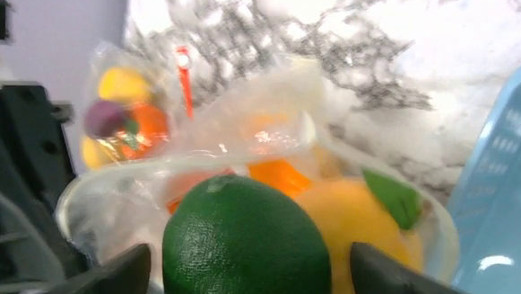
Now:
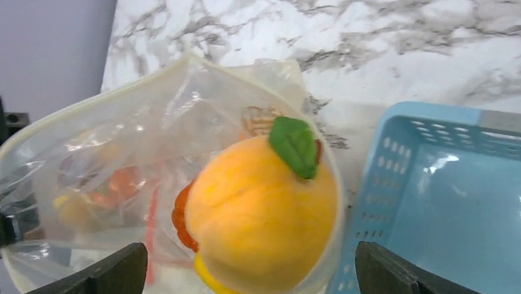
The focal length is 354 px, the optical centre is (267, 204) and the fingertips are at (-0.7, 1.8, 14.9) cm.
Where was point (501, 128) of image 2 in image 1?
out of view
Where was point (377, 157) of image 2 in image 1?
[492, 139]
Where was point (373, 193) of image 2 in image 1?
[476, 184]
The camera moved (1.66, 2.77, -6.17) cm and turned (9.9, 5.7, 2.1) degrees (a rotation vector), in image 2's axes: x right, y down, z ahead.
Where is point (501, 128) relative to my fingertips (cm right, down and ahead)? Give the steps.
In image 1: out of view, so can't triangulate
Depth ≈ 21.6 cm
Right of the camera ≈ 14.5 cm
Down from the camera ≈ -4.7 cm
From the fingertips = (right, down, depth) - fingertips = (14.5, -4.7, 21.6) - (-0.7, 1.8, 14.9) = (15.2, -6.5, 6.7) cm
Would closing now pinch that exact spot? no
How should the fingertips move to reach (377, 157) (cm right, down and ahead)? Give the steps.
In image 1: (492, 139)
Lens distortion: small
With the camera's turn undone = (492, 139) rotated by (-9.9, -5.7, -2.1) degrees = (441, 196)
Shift in x = 441 - 377 = 64 px
Pixels from centre = 441 - 267 = 174 px
Depth = (focal length × move right - pixels from centre × move ahead) / shift = (354 × 1.66 - 174 × (-6.17)) / 64 = (587.64 - (-1073.58)) / 64 = 1661.22 / 64 = 26.0 cm
Right of the camera = (x - centre x) × depth / focal length = (377 - 267) × 26.0 / 354 = 8.1 cm
Down from the camera = (y - centre y) × depth / focal length = (157 - 204) × 26.0 / 354 = -3.5 cm
From the fingertips = (right, down, depth) - fingertips = (8.1, -3.5, 26.0) - (-0.7, 1.8, 14.9) = (8.8, -5.3, 11.1) cm
Would closing now pinch that exact spot? no
